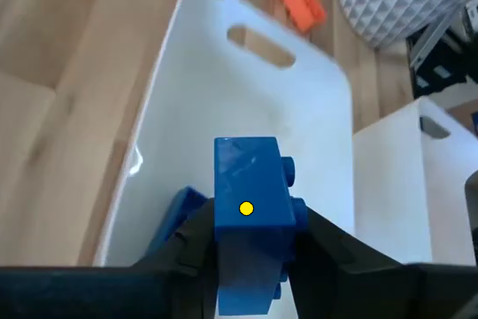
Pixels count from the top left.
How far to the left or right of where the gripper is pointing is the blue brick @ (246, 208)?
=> The lateral offset of the blue brick @ (246, 208) from the gripper fingertips is 0.005 metres left.
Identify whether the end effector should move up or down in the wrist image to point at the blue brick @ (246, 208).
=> To point straight at the blue brick @ (246, 208), the robot's hand shifts in its camera picture up.
